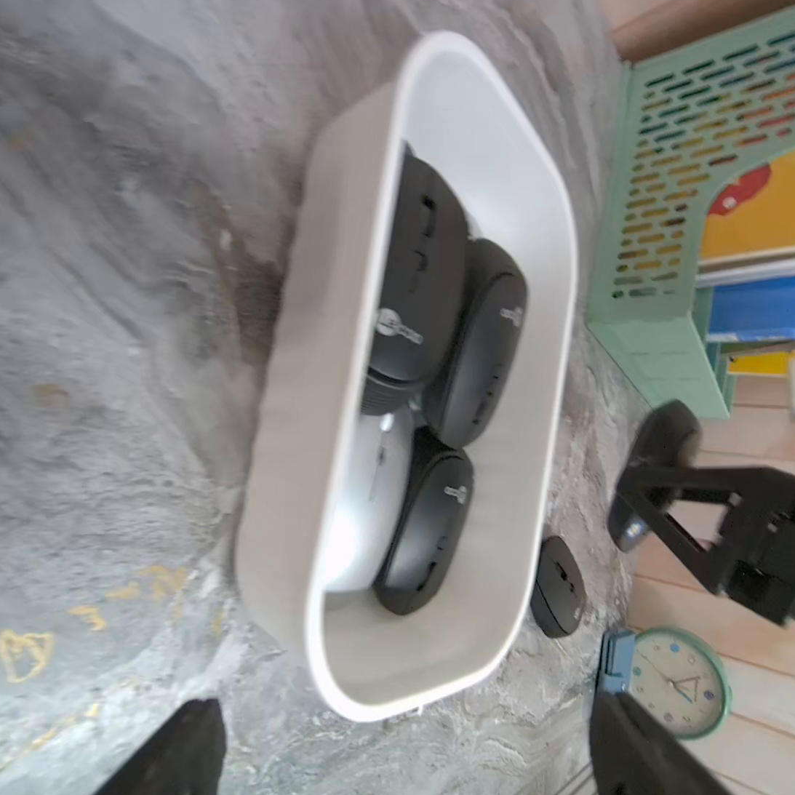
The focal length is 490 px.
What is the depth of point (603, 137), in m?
0.450
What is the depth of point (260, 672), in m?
0.215
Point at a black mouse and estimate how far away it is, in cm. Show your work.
Pixel: (557, 596)
Endpoints: (558, 537), (558, 637)
Span in pixels = 637 - 537 = 100 px
Physical span ≈ 8.0 cm
Distance = focal length * physical span / span in pixels = 490 * 8.0 / 100 = 39.2 cm
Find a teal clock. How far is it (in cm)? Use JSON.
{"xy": [678, 684], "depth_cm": 61.1}
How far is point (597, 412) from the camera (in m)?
0.503
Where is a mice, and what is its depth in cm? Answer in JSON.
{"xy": [465, 390], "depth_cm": 23.4}
